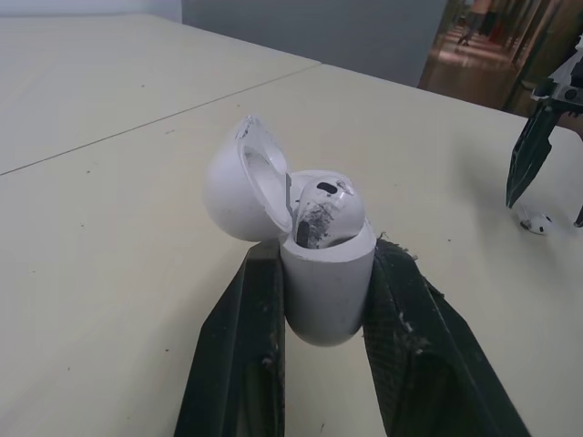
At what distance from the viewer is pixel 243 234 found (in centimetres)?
7.6

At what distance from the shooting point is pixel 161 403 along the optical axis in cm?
12.7

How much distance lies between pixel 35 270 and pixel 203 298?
79 millimetres

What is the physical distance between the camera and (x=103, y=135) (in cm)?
27.9

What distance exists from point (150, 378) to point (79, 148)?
0.193 meters

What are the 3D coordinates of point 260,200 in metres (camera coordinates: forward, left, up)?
(0.070, 0.006, 0.004)

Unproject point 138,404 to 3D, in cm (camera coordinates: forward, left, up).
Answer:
(12.6, 5.4, -6.6)

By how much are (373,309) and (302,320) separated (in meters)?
0.015

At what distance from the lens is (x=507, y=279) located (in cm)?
21.1

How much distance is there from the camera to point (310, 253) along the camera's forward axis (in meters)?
0.071

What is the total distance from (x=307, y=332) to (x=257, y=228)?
2.6 centimetres

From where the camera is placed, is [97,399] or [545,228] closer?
[97,399]

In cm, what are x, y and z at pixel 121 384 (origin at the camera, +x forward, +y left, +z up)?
(13.0, 6.2, -6.1)

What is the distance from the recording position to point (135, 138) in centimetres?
28.2

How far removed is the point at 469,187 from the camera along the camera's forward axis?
0.299 meters

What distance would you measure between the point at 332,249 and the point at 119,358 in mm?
111

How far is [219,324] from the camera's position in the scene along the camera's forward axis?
0.211 ft

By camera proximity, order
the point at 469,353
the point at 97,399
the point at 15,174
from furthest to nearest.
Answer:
the point at 15,174, the point at 97,399, the point at 469,353

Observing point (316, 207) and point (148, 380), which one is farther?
point (148, 380)

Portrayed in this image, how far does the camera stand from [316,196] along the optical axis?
2.91 inches

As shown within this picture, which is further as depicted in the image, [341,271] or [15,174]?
[15,174]

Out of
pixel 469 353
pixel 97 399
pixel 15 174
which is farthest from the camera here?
pixel 15 174
